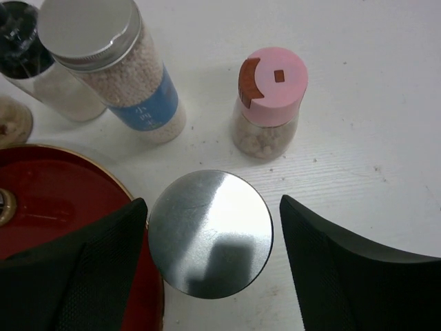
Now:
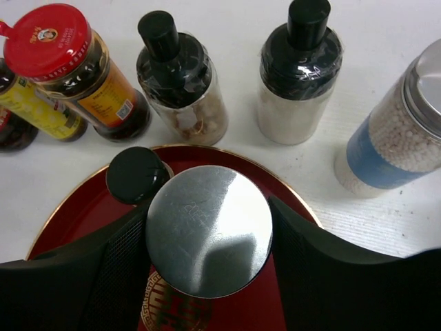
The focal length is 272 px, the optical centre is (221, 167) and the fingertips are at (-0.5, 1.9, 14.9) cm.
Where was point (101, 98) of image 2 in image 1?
out of view
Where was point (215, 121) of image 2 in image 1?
[13, 121]
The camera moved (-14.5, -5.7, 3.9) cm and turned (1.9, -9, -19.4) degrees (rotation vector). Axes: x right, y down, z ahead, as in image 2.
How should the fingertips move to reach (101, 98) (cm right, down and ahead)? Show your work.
In image 1: out of view, so can't triangulate
Estimated depth ≈ 23.4 cm
Right of the camera = (x - centre x) * depth / focal length = (101 - 221) * 23.4 / 272 = -10.3 cm
Down from the camera = (y - centre y) * depth / focal length = (98 - 167) * 23.4 / 272 = -5.9 cm
From the fingertips = (right, down, depth) - fingertips = (-10.3, -5.9, 23.4) - (-0.5, 1.9, 14.9) = (-9.8, -7.8, 8.5) cm
Is that point where the fingertips would close? no
